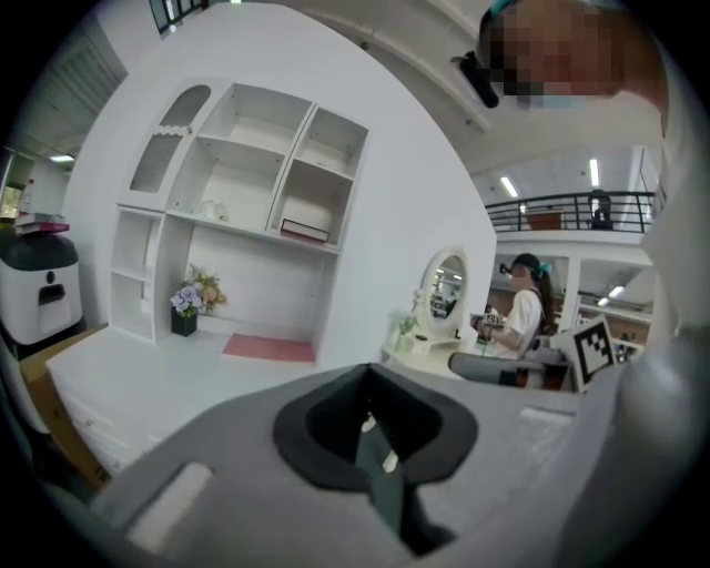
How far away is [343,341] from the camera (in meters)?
1.062

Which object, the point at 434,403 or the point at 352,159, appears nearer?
the point at 434,403

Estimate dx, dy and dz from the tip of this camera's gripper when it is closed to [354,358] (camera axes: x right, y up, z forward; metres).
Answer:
(-0.050, -0.485, 1.013)

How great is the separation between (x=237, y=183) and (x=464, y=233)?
1890mm

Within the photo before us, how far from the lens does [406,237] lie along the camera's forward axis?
1196 millimetres

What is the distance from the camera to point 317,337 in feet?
2.728

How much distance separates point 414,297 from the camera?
130.6cm

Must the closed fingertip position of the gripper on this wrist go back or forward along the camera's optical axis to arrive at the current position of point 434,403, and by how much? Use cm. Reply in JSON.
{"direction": "back", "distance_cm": 5.4}

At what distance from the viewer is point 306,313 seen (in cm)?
94.3

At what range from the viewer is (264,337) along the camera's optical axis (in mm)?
845

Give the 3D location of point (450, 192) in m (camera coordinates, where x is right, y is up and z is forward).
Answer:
(0.864, 0.867, 1.375)

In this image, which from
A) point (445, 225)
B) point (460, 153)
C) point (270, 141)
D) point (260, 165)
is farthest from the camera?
point (460, 153)

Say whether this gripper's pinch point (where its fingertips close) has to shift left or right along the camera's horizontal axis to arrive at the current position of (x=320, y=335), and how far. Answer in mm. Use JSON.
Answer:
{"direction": "left", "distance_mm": 208}

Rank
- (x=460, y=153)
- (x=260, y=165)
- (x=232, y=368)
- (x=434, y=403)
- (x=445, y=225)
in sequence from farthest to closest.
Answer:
(x=460, y=153) > (x=445, y=225) > (x=260, y=165) > (x=232, y=368) > (x=434, y=403)

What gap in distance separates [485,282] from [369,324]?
1.625 m

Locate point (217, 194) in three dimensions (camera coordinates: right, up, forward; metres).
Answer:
(-0.741, 0.460, 0.656)

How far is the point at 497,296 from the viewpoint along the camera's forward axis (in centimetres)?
381.2

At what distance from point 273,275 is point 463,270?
158.7 cm

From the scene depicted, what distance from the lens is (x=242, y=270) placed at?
77.1cm

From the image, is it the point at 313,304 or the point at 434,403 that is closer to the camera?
the point at 434,403

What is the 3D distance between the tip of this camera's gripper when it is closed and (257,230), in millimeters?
667

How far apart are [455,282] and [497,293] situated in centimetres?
362.7

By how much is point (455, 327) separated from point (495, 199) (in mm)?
4109

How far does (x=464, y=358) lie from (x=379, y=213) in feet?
3.513

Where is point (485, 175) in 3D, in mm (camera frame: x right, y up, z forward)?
(3120, 2685, 3187)

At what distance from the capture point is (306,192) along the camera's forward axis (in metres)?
0.841
